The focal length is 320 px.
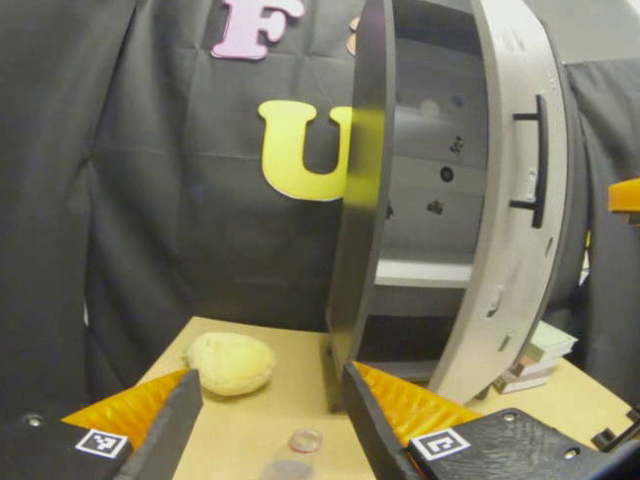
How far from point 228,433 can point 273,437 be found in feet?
0.260

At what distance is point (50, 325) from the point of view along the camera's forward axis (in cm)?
58.5

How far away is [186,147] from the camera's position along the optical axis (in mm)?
789

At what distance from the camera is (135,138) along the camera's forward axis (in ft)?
2.424

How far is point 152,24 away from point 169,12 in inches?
3.01

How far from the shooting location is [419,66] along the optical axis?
0.684 metres

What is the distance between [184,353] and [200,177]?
1.760 ft

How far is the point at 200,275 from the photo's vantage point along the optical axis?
2.818 ft

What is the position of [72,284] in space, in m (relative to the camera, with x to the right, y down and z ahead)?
(-0.680, 0.162, 0.675)

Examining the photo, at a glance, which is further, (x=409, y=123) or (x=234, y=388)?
(x=409, y=123)

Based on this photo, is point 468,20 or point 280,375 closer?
point 468,20

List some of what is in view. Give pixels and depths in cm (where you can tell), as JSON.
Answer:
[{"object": "cabinet", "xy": [367, 172]}, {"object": "clear bottle", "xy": [283, 476]}, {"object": "table", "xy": [243, 439], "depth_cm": 44.1}]

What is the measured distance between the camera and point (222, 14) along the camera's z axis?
73.0 centimetres

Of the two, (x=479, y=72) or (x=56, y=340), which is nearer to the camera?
(x=56, y=340)

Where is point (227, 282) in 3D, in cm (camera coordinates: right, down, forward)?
(-26.2, 14.4, 87.3)

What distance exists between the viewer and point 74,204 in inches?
26.14

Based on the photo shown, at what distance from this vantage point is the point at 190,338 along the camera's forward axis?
76.6 centimetres

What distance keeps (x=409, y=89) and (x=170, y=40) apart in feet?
2.447
